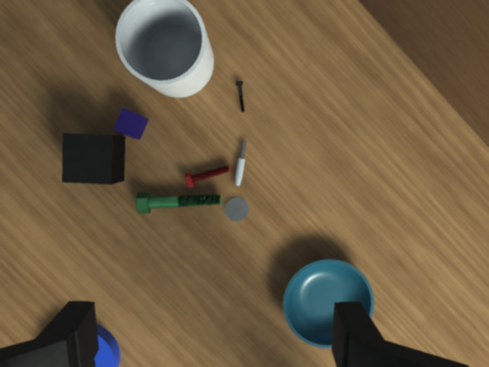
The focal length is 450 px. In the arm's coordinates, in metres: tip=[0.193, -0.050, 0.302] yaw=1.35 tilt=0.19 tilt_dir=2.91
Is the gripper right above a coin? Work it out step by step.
Coin: pixel (236, 209)
Spot straight below the gripper: (233, 210)
Gap right in the image ≈ 0.003 m
Gap up in the image ≈ 0.002 m
Image right, in the arm's axes = (cos(yaw), sin(yaw)) = (cos(1.35), sin(1.35)) = (0.219, 0.976)
Image up, in the arm's axes = (-sin(yaw), cos(yaw)) = (-0.976, 0.219)
Move = gap right × image right + gap up × image up = 0.003 × (0.219, 0.976) + 0.002 × (-0.976, 0.219) = (-0.001, 0.003) m
Target = tip + move = (0.193, -0.050) + (-0.001, 0.003) = (0.192, -0.047) m
Distance to move = √((-0.001)² + 0.003²) = 0.003 m
Lined up (within 0.02 m)? 0.003 < 0.02, so yes
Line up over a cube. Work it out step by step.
Cube: pixel (131, 124)
Spot straight below the gripper: (233, 210)
Gap right in the image ≈ -0.096 m
Gap up in the image ≈ 0.083 m
Image right, in the arm's axes = (cos(yaw), sin(yaw)) = (cos(1.35), sin(1.35)) = (0.219, 0.976)
Image up, in the arm's axes = (-sin(yaw), cos(yaw)) = (-0.976, 0.219)
Move = gap right × image right + gap up × image up = -0.096 × (0.219, 0.976) + 0.083 × (-0.976, 0.219) = (-0.102, -0.076) m
Target = tip + move = (0.193, -0.050) + (-0.102, -0.076) = (0.091, -0.126) m
Distance to move = √((-0.102)² + (-0.076)²) = 0.127 m
Already lined up (within 0.02 m)? 0.127 ≥ 0.02, so no
